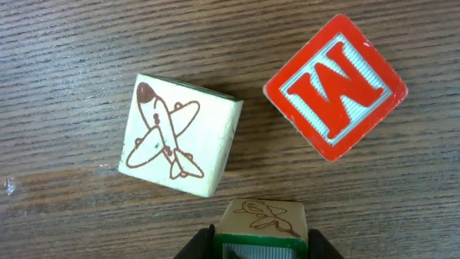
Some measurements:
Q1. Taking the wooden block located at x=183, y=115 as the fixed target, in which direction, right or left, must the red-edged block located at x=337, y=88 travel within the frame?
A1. Left.

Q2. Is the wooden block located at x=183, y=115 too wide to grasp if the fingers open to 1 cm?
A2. Yes.

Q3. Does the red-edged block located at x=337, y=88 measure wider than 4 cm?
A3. No.

